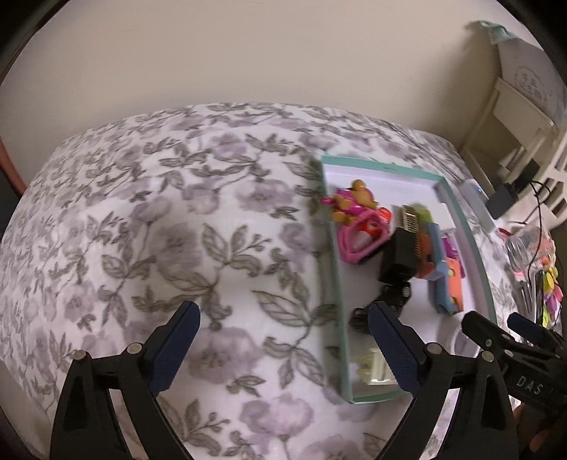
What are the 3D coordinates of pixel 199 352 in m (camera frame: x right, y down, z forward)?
(-0.079, 0.104, 0.179)

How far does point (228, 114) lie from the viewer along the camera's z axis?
38.4 cm

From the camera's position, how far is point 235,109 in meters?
0.396

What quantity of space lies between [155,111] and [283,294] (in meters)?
0.546

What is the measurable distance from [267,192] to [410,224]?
19.3 cm

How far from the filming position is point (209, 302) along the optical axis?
205 mm

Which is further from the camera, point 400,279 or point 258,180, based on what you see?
point 258,180

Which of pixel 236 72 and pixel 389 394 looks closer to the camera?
pixel 389 394

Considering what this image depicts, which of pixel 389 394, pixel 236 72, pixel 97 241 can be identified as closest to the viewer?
pixel 389 394

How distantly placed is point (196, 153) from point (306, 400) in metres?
0.367

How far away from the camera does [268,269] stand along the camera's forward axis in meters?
0.227

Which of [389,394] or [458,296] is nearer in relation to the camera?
[389,394]

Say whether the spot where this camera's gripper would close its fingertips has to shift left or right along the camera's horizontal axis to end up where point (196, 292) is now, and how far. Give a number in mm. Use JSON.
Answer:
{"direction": "left", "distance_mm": 89}

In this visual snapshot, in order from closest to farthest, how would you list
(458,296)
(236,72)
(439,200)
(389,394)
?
(389,394)
(458,296)
(439,200)
(236,72)

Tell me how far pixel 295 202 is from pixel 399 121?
41.4 cm

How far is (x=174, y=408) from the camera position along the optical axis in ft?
0.478

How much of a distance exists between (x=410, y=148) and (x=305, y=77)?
274mm

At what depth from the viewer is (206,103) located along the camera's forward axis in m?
0.422

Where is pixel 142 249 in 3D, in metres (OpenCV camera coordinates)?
(-0.172, 0.008, 0.228)

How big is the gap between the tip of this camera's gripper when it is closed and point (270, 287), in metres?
0.088

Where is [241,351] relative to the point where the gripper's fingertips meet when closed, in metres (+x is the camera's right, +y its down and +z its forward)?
(-0.038, 0.066, 0.053)

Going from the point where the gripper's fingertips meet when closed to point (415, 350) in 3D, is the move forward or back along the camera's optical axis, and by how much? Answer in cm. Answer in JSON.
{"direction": "back", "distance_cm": 6.5}

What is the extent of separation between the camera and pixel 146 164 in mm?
303

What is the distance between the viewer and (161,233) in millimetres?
240

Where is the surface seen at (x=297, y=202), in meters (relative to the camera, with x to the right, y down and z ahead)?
(0.019, -0.052, 0.274)

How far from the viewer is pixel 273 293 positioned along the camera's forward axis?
0.214 m

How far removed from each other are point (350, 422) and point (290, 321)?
0.407 feet
